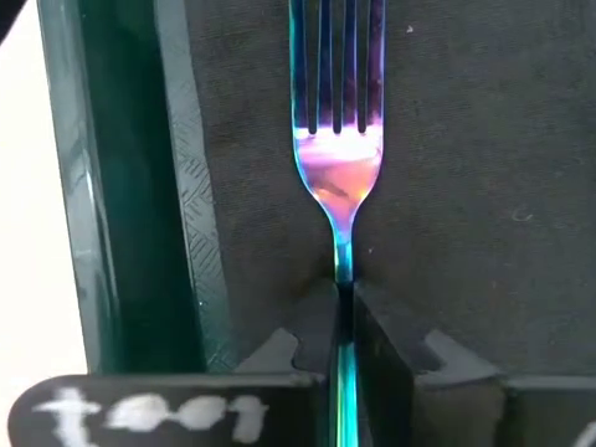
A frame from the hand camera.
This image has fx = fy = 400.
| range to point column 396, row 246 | 0.105 m |
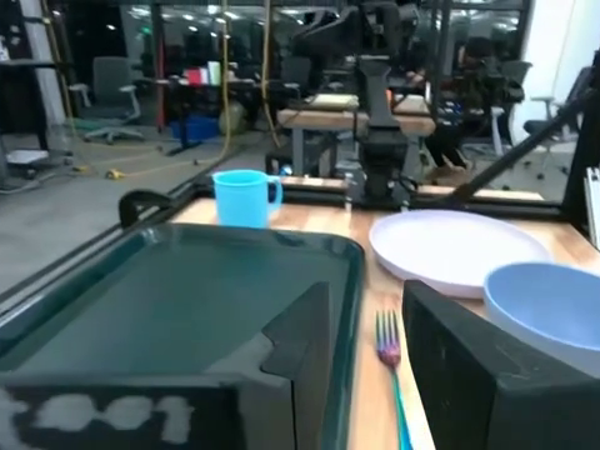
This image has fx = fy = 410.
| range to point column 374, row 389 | 0.360 m |
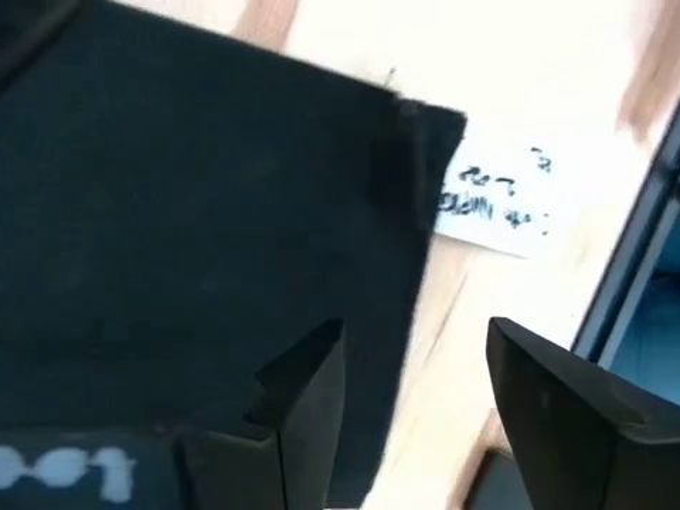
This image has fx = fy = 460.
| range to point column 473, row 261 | 0.147 m |
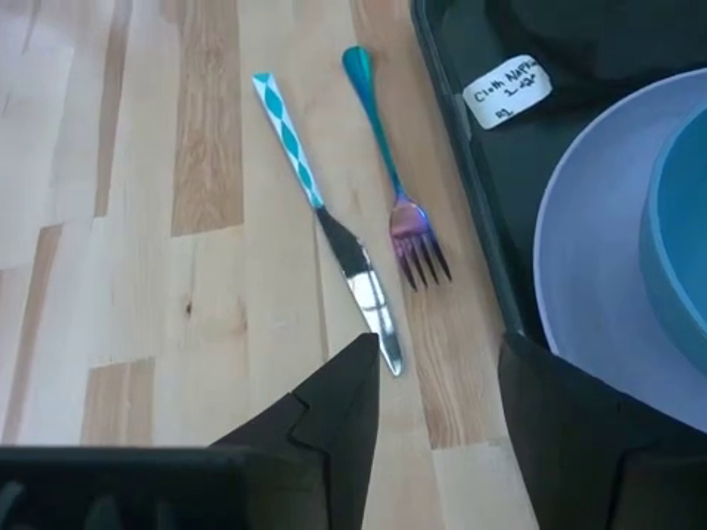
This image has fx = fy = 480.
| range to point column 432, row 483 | 0.221 m |
